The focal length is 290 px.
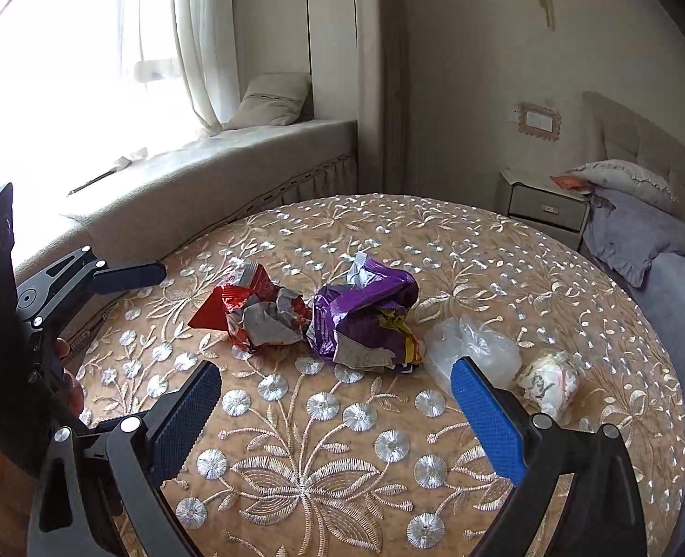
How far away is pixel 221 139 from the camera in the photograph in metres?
0.82

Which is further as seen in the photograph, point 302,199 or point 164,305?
point 302,199

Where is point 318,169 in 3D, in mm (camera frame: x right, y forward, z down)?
(-77, 880, -352)

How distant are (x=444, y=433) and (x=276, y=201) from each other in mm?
652

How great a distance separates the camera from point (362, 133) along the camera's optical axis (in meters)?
1.05

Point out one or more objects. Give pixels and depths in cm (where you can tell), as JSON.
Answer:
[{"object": "embroidered tan cloth", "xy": [317, 481], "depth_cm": 15.1}, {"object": "clear plastic bag", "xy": [471, 346]}, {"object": "red crumpled wrapper", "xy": [248, 312], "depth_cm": 22.0}, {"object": "cushioned window seat", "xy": [225, 164]}, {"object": "white crumpled wad", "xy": [550, 381], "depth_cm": 16.0}, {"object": "purple wrapper", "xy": [364, 314], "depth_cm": 20.6}]

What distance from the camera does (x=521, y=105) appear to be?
115.0 centimetres

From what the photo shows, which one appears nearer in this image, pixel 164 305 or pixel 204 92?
pixel 164 305

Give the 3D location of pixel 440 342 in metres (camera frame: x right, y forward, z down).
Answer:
(0.075, 0.207, 0.049)

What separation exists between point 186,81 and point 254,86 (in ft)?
1.26

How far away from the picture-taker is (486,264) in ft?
1.17

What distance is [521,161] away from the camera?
1.33 m

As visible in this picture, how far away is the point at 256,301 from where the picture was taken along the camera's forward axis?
23.4 cm

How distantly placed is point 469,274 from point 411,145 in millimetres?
1407

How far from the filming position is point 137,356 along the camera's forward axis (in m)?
0.23

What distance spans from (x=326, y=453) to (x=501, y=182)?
162.4 centimetres

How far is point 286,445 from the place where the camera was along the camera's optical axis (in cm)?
17.3

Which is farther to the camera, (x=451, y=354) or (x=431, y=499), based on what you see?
(x=451, y=354)
